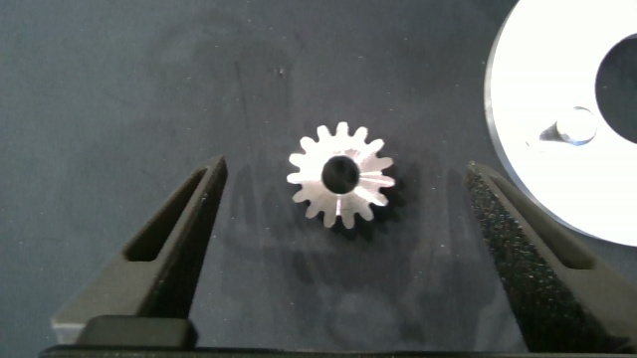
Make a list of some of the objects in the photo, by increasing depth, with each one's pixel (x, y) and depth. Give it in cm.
silver metal gear: [312, 164]; 12.9 cm
white round disc: [547, 127]; 14.1 cm

